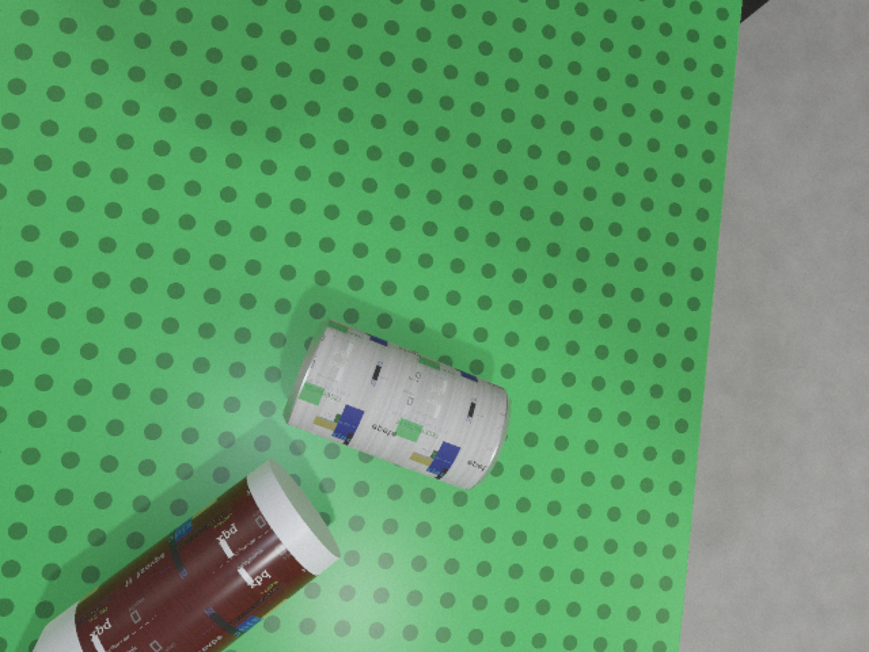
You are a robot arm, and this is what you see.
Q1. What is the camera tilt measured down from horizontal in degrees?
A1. 79

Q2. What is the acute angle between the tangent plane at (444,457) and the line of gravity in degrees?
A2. 58

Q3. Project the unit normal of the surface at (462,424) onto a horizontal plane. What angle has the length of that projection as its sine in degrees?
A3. 6

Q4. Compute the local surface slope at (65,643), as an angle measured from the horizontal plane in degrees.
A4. 43

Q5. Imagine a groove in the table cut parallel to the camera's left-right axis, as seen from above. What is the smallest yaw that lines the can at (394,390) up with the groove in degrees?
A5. 21

